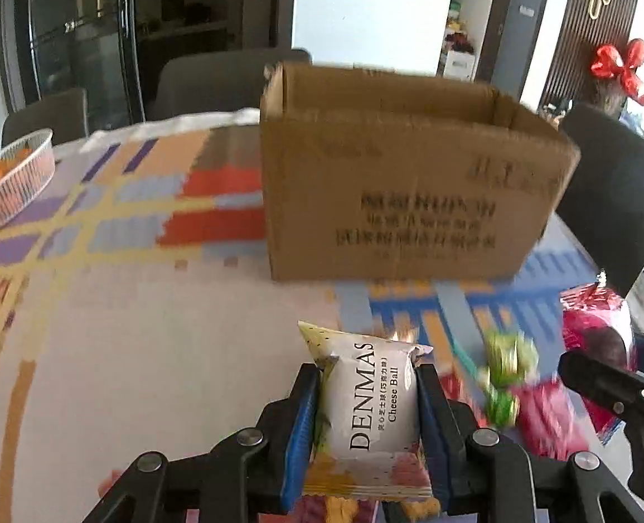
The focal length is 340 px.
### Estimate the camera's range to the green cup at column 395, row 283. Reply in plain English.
I can't spot any green cup.

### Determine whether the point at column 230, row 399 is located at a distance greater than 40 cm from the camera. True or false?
false

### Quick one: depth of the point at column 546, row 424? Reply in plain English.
Around 17.9 cm.

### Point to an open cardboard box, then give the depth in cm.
column 405, row 198, 23.0 cm

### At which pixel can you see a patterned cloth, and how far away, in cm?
column 92, row 299, 27.7 cm

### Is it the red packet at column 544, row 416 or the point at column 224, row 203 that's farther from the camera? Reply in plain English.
The point at column 224, row 203, by depth.

